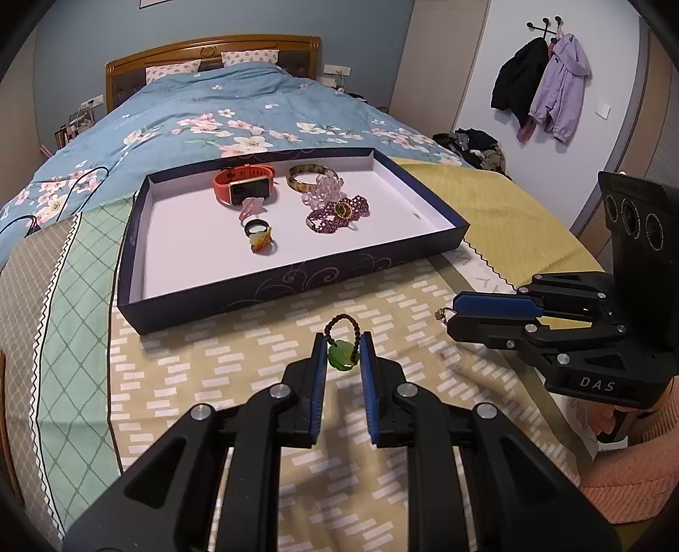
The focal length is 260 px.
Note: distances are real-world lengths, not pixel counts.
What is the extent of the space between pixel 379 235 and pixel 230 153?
1.268 feet

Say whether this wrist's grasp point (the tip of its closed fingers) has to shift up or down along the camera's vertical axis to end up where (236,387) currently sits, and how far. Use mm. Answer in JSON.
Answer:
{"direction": "down", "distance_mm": 30}

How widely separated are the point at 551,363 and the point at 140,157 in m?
0.686

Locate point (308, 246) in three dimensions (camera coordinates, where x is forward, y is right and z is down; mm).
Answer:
(221, -28, -24)

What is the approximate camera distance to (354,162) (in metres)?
0.338

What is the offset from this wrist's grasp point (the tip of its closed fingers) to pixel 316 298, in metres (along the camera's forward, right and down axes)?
(0.055, -0.018, -0.017)

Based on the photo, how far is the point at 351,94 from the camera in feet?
6.859

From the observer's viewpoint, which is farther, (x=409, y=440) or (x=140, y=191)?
(x=140, y=191)

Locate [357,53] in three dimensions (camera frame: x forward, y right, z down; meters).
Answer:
(1.776, 0.149, -2.037)

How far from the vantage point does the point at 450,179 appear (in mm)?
394

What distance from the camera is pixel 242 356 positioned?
145 mm

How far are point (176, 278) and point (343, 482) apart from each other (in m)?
0.179

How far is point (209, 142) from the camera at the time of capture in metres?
0.463

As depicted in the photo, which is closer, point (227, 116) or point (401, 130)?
point (227, 116)

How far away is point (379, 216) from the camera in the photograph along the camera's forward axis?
0.888 ft

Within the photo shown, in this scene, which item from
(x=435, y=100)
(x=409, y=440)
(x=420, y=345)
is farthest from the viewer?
(x=435, y=100)

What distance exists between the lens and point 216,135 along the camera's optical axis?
0.499 m

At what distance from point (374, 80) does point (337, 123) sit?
184.1 cm

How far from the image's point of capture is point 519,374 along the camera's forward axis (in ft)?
0.532

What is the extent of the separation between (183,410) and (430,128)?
243.5cm

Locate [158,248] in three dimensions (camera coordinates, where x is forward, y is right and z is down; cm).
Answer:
(18.9, -16.2, -2.3)

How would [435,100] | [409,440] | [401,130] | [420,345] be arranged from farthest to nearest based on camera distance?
1. [435,100]
2. [401,130]
3. [420,345]
4. [409,440]

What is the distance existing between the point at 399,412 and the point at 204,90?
1.652 meters

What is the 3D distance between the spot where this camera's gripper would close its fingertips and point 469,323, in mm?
73

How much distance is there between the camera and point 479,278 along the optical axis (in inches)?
9.08

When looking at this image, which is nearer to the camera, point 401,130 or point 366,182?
point 366,182

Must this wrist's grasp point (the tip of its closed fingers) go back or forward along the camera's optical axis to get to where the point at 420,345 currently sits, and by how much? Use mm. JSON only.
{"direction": "forward", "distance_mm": 42}
